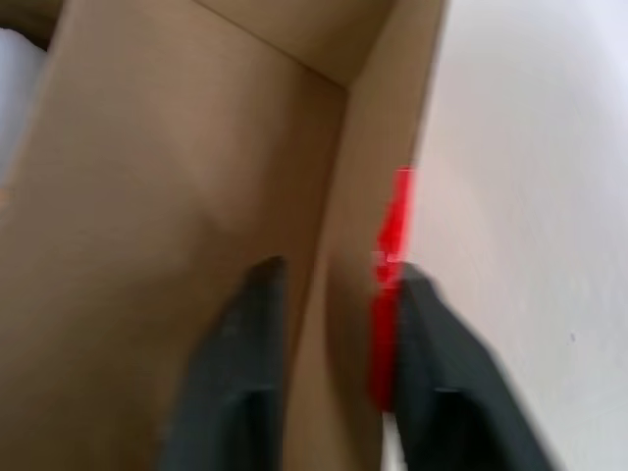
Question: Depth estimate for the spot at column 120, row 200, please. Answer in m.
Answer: ~0.101 m

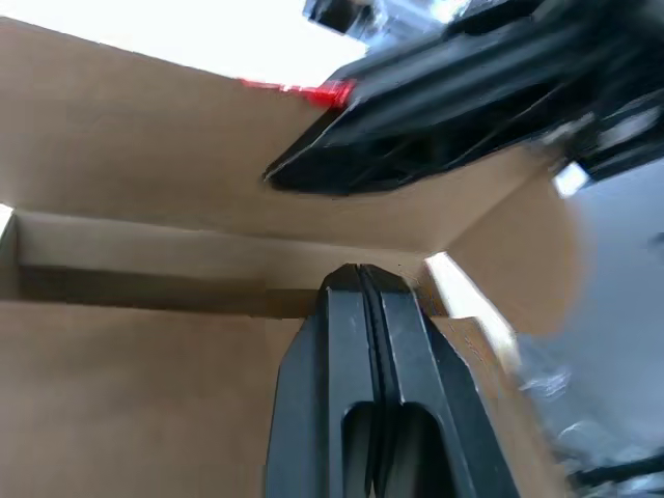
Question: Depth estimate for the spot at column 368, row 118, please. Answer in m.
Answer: ~0.085 m

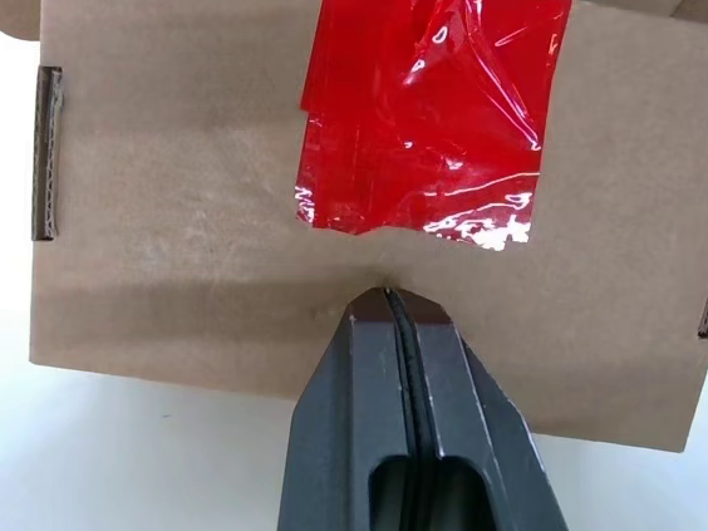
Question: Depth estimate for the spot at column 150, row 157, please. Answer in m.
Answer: ~0.101 m

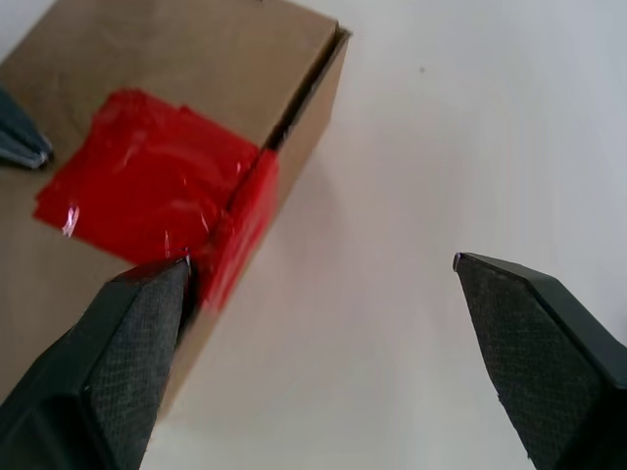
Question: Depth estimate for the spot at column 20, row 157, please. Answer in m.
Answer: ~0.106 m

